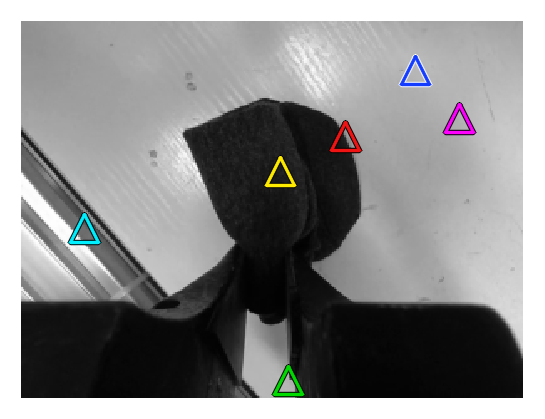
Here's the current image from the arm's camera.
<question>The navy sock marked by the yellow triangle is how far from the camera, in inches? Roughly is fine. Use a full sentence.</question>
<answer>The depth of the navy sock marked by the yellow triangle is 5 inches.</answer>
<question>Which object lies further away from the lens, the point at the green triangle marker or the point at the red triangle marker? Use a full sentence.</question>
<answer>Comparing how far the point at the green triangle marker and the point at the red triangle marker are from the camera, the farther is the point at the red triangle marker.</answer>
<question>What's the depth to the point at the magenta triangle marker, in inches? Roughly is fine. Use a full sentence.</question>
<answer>Along the camera's viewing axis, the point at the magenta triangle marker is 6 inches out.</answer>
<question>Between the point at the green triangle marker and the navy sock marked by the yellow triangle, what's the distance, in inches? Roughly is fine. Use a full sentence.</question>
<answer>The straight-line distance between the point at the green triangle marker and the navy sock marked by the yellow triangle is 3 inches.</answer>
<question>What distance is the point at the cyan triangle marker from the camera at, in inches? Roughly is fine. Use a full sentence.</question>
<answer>The point at the cyan triangle marker lies at roughly 7 inches from the camera.</answer>
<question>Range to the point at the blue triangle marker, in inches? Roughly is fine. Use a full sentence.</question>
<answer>The distance between the lens and the point at the blue triangle marker is 6 inches.</answer>
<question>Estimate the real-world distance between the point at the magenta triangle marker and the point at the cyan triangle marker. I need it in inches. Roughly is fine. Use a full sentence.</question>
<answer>From the point at the magenta triangle marker to the point at the cyan triangle marker it is 8 inches.</answer>
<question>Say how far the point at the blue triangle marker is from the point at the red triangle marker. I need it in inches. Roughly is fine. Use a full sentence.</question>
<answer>The point at the blue triangle marker and the point at the red triangle marker are 2 inches apart.</answer>
